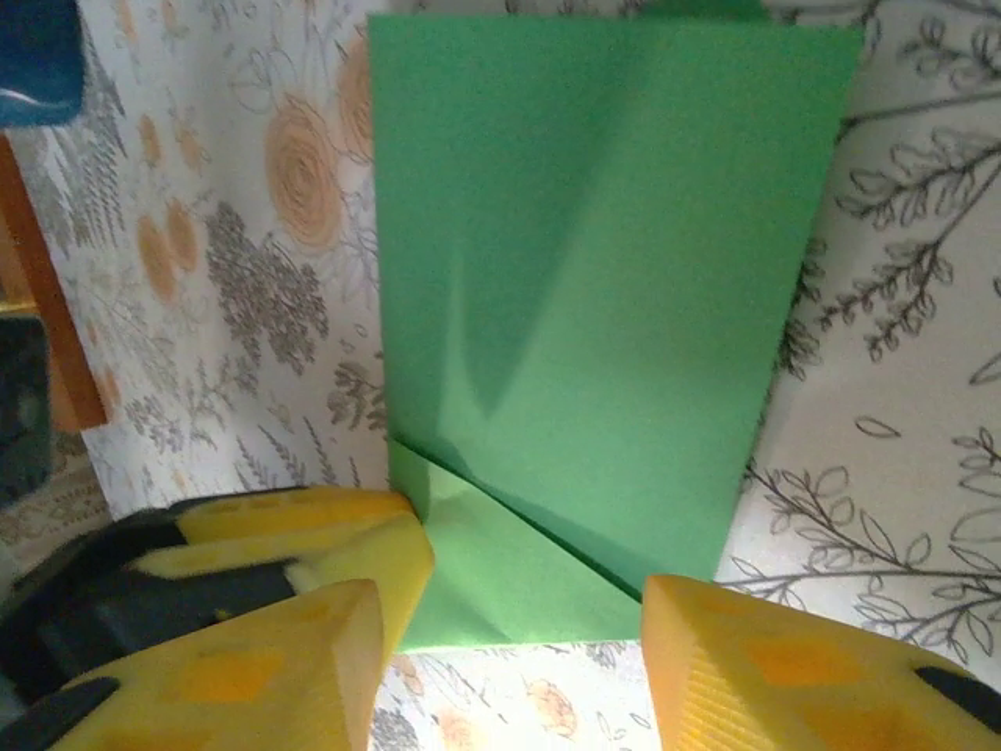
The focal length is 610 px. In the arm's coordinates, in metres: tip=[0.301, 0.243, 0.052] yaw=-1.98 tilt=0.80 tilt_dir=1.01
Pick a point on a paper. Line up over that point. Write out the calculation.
Paper: pixel (588, 254)
Spot straight below the gripper: (650, 511)
Gap right in the picture ≈ -0.013 m
Gap up in the picture ≈ 0.048 m
Picture right, in the arm's axes = (cos(yaw), sin(yaw)) = (cos(-1.98), sin(-1.98)) = (-0.398, -0.917)
Picture up, in the arm's axes = (-sin(yaw), cos(yaw)) = (0.917, -0.398)
Move = gap right * picture right + gap up * picture up = -0.013 * (-0.398, -0.917) + 0.048 * (0.917, -0.398) = (0.049, -0.007) m
New position = tip + move = (0.301, 0.243) + (0.049, -0.007) = (0.350, 0.236) m
Length of the move = sqrt(0.049^2 + (-0.007)^2) = 0.049 m
Lined up before the move (within 0.02 m)? 0.049 >= 0.02, so no
